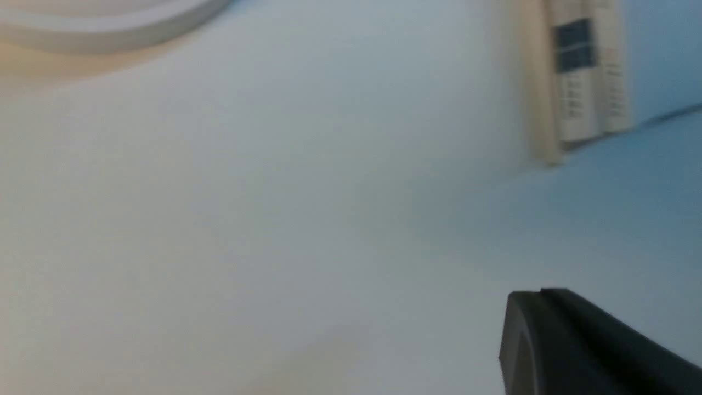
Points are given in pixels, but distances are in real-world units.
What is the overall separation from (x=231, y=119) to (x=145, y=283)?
72mm

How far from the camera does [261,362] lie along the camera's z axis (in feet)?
0.686

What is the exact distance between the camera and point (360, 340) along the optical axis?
226mm

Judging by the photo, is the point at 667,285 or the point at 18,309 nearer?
the point at 18,309

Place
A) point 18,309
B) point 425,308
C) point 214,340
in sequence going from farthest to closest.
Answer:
point 425,308
point 214,340
point 18,309

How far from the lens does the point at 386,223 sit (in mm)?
227

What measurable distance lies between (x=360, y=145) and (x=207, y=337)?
0.103m

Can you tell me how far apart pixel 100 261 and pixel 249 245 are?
0.180ft

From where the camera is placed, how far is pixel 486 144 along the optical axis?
24.5 centimetres

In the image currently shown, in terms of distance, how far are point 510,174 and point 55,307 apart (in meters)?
0.206

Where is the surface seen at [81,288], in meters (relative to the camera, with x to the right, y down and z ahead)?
(-0.099, 0.031, 0.182)

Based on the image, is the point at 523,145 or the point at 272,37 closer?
the point at 272,37

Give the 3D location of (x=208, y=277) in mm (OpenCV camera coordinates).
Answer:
(-58, 30, 199)

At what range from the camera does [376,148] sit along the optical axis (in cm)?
22.2

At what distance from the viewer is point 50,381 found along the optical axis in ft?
0.589

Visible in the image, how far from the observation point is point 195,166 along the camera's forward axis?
19.4 centimetres

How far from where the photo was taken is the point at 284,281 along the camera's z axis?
0.211 metres

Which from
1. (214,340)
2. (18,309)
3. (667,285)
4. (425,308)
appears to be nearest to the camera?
(18,309)

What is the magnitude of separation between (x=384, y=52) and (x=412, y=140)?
0.135ft

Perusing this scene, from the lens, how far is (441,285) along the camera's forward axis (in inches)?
9.47

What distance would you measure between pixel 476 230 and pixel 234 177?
0.121 metres

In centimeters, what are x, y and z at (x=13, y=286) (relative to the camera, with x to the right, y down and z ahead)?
(-11.9, 2.9, 17.4)

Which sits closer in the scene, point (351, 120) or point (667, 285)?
point (351, 120)
